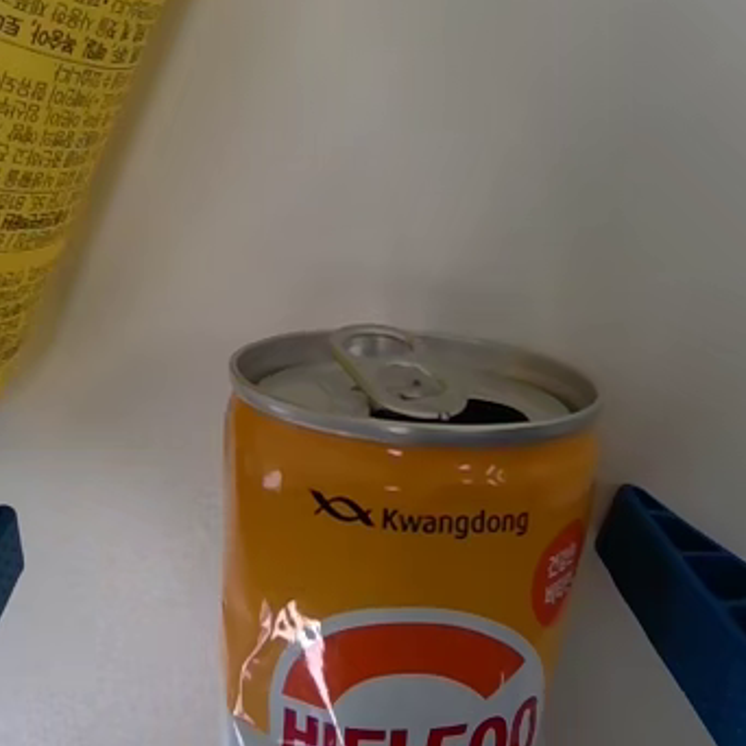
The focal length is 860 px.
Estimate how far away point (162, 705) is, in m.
0.183
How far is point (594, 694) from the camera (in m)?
0.143
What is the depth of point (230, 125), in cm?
16.0
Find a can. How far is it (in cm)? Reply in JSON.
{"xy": [400, 664], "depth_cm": 9.9}
